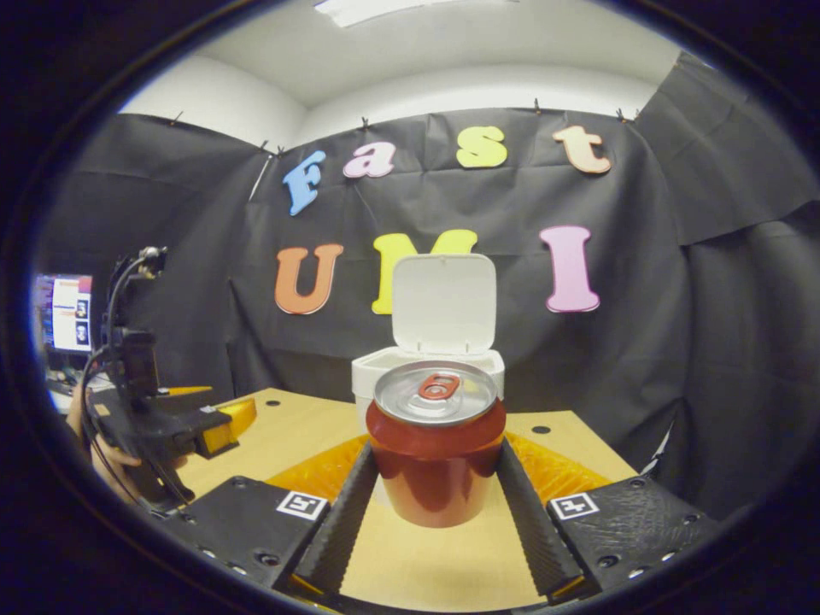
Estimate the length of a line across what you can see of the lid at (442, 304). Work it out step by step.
Actual size ≈ 19.5 cm
Opposite edges: (392, 304), (495, 304)
Apparent size = 495 - 392 = 103 px
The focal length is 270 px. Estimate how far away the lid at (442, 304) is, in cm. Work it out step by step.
Distance from the camera = focal length * actual size / apparent size = 270 * 19.5 / 103 = 51.1 cm
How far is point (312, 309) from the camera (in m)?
0.927
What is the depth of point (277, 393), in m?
0.894
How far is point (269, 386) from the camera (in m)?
0.954
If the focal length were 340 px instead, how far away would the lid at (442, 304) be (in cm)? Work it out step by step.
Distance from the camera = focal length * actual size / apparent size = 340 * 19.5 / 103 = 64.4 cm
